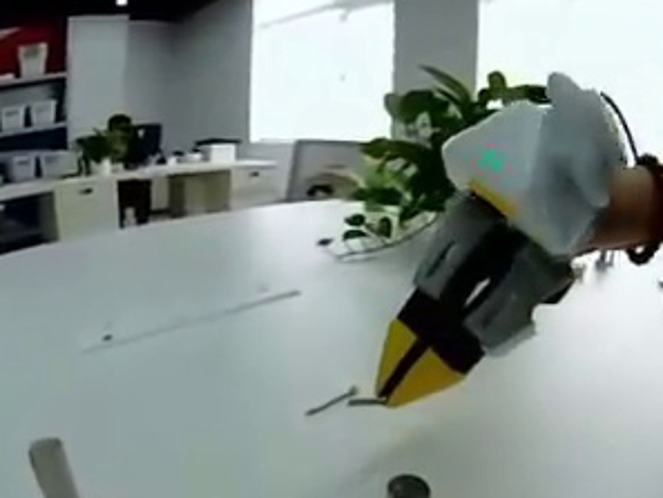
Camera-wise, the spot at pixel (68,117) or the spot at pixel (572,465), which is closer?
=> Going with the spot at pixel (572,465).
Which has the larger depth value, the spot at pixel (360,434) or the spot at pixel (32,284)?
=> That's the spot at pixel (32,284).
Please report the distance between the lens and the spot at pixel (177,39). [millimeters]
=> Depth: 5618 mm.
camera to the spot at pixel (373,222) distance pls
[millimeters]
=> Looks like 811 mm.
